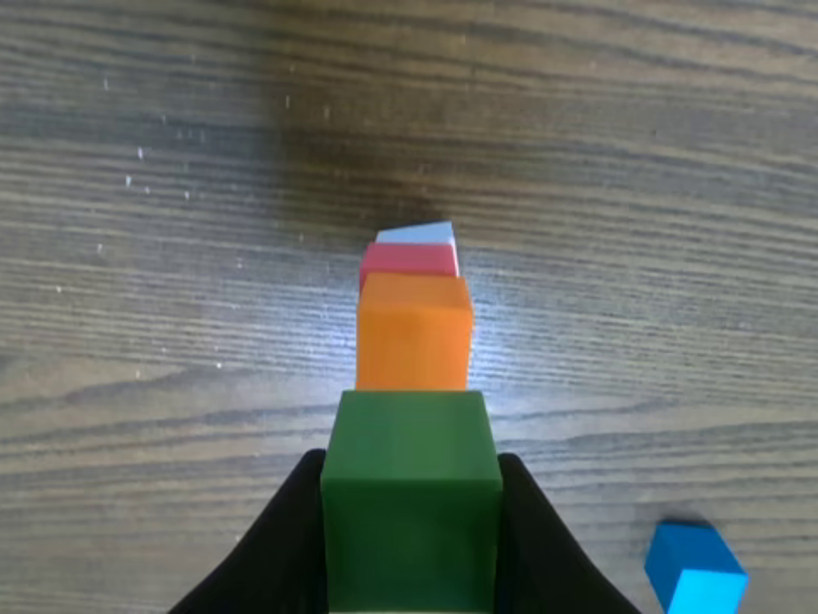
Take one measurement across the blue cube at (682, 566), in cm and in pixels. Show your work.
Real size ≈ 3.7 cm
Endpoints: (645, 566), (742, 566)
Size in pixels = 742 − 645 = 97 px
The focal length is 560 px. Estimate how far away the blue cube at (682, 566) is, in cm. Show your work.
Distance = focal length × real size / size in pixels = 560 × 3.7 / 97 = 21.4 cm
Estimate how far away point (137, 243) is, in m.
0.20
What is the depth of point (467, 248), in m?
0.20
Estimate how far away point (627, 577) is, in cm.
24.3
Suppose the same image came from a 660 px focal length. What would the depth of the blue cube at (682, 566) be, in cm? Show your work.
Distance = focal length × real size / size in pixels = 660 × 3.7 / 97 = 25.2 cm
